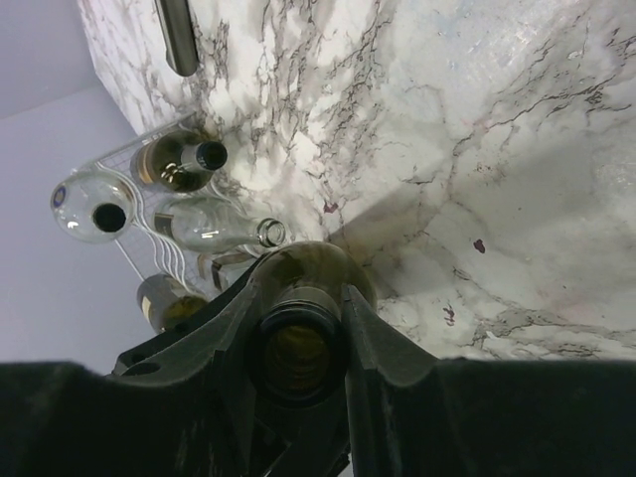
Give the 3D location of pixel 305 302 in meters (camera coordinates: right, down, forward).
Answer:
(-0.005, 0.020, 0.125)

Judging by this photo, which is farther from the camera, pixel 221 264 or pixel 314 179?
pixel 221 264

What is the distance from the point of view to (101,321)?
74.8 cm

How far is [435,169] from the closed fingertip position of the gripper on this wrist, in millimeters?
122

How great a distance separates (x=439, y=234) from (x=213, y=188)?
0.353m

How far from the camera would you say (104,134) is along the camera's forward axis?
0.822 m

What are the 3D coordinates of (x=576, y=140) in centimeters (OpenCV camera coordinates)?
(10.5, -4.1, 15.8)

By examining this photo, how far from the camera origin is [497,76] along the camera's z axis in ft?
0.551

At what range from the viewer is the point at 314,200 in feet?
1.182

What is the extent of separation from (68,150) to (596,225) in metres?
0.911

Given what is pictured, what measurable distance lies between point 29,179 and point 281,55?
0.725m

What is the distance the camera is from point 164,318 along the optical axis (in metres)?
0.501

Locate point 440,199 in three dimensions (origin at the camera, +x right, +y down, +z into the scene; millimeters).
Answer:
(72, -25, 235)

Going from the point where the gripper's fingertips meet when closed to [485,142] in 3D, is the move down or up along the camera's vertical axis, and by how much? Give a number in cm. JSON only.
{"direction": "up", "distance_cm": 6.8}

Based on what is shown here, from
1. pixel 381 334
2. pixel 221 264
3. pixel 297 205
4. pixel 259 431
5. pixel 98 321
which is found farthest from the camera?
pixel 98 321

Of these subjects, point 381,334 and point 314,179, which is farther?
point 314,179

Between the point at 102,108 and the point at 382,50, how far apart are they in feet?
2.695

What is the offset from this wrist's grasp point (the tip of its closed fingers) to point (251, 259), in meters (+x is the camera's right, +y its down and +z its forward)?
(-0.094, 0.007, 0.413)

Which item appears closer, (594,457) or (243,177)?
(594,457)

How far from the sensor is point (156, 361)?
0.079m

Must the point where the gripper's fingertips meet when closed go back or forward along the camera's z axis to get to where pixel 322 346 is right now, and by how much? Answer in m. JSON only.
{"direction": "back", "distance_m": 0.029}

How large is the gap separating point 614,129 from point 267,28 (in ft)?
0.737

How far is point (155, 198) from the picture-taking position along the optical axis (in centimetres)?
56.9

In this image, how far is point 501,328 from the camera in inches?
10.12

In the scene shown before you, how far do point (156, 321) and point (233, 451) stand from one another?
0.476 m

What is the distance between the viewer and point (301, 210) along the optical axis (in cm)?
39.3

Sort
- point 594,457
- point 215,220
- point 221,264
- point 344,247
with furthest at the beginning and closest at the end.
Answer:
point 221,264 > point 215,220 > point 344,247 > point 594,457
